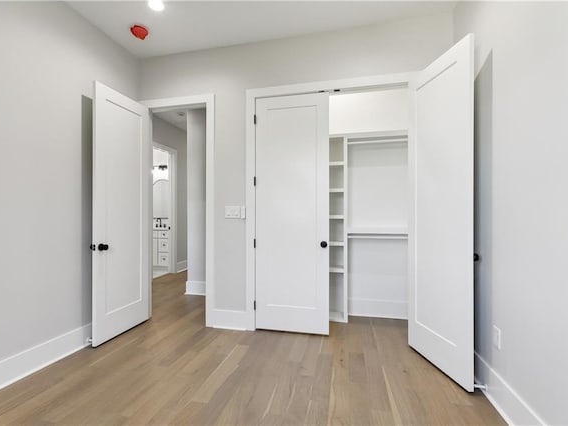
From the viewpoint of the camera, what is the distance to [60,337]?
2369 millimetres

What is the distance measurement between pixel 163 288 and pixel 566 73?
15.7 ft

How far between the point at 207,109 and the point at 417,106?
6.42ft

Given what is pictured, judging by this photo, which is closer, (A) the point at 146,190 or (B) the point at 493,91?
(B) the point at 493,91

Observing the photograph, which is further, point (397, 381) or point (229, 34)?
point (229, 34)

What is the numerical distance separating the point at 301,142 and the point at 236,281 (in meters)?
1.49

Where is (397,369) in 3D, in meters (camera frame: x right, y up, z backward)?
(0.82, -1.13, -2.25)

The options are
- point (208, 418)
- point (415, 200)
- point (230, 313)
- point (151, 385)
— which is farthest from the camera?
point (230, 313)

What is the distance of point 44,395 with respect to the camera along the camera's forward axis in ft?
6.06

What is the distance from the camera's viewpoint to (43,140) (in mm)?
2238

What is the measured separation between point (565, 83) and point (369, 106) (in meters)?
2.24

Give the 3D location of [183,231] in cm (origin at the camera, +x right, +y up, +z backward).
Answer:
(-201, -37, -603)

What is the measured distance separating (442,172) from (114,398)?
8.51ft

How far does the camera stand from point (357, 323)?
320 cm

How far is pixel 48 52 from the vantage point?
228 cm

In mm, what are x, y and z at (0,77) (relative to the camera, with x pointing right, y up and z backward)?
(-1867, 892, -1949)

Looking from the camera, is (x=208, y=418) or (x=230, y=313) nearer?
(x=208, y=418)

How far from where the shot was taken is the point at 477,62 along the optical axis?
2.16 meters

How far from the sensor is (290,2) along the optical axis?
2.45 m

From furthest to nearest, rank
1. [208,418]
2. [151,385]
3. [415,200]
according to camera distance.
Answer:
[415,200]
[151,385]
[208,418]

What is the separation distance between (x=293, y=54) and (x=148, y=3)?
4.25 ft

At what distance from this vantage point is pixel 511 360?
1740 mm

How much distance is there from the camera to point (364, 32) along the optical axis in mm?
2798
